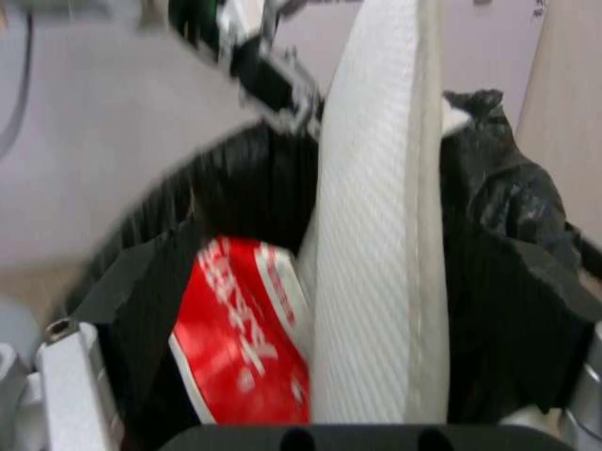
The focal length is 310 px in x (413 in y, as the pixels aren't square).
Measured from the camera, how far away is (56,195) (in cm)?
68.6

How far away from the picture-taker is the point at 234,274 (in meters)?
0.228

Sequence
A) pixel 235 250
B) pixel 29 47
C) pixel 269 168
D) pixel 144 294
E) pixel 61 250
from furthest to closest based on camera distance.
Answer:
pixel 61 250
pixel 29 47
pixel 269 168
pixel 235 250
pixel 144 294

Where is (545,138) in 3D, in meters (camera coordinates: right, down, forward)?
(0.619, -0.169, 0.778)

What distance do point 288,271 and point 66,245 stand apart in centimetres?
74.6

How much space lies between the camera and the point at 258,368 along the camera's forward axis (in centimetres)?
21.4

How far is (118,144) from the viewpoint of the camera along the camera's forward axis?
0.671 metres

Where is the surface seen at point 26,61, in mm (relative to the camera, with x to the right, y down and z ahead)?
(-533, -240, 588)

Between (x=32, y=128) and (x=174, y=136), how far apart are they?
0.905 feet

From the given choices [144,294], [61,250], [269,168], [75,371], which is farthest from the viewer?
[61,250]

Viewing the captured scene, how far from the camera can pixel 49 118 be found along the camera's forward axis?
62.8 cm

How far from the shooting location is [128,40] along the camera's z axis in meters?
0.599

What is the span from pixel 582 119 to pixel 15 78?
3.899 ft

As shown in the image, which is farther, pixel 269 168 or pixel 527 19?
pixel 527 19

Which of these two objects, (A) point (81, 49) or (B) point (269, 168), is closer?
(B) point (269, 168)

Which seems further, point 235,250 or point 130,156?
point 130,156

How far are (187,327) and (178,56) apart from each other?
0.546 m

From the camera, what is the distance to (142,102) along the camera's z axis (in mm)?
647

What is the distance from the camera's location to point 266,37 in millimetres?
262

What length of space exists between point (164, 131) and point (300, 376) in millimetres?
601

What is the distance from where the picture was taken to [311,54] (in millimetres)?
670

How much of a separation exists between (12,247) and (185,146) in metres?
0.408

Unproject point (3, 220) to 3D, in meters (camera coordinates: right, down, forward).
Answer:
(-0.649, -0.010, 0.660)
